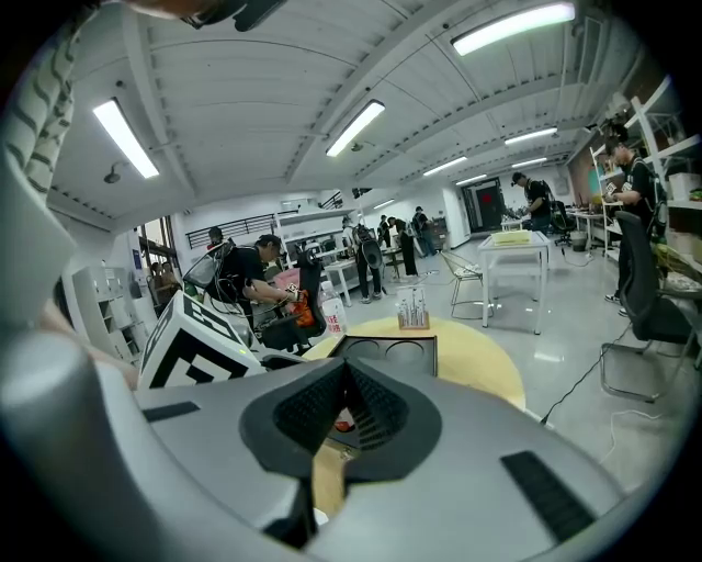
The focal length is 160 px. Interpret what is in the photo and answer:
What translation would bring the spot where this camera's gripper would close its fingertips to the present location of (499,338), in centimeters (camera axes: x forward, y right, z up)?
(101.3, 131.4, -47.6)

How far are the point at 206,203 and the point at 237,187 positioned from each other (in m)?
0.662

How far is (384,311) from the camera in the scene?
7.732 feet

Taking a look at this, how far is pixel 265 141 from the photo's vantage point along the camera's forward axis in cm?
184.9

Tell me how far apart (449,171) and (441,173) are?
371 millimetres

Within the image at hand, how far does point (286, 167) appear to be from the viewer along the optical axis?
2778mm

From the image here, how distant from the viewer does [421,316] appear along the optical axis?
50.5cm

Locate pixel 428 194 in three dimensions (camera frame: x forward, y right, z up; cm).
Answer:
(447.5, 236.4, 254.5)

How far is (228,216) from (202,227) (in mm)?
1125

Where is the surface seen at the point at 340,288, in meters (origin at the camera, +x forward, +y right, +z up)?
(3.388, -0.207, -0.200)

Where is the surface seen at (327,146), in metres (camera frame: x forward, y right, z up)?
(2.457, -0.408, 2.320)

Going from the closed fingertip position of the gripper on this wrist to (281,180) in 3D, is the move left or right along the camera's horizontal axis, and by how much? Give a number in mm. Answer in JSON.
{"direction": "left", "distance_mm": 1469}

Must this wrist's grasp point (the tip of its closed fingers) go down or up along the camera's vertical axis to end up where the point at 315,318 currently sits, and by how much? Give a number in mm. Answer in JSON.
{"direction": "down", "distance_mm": 309}

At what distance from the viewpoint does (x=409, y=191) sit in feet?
15.633

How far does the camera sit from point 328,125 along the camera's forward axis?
1.713m

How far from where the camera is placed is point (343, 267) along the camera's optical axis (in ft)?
9.171

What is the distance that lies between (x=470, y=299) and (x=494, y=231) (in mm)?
3970

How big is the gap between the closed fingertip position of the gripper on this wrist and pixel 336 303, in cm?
38.9

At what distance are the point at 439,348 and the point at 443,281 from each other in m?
2.797

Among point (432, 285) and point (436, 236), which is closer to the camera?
point (432, 285)

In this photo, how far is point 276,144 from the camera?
2.012 metres

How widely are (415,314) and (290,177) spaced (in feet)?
11.563

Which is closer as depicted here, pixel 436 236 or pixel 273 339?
pixel 273 339

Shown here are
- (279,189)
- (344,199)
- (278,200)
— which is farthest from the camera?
(278,200)

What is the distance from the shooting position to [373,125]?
2.107 m

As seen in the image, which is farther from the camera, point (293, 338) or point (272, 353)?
point (293, 338)

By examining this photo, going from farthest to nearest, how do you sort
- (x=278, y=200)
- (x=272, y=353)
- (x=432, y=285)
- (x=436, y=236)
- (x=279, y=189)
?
(x=278, y=200) → (x=436, y=236) → (x=279, y=189) → (x=432, y=285) → (x=272, y=353)
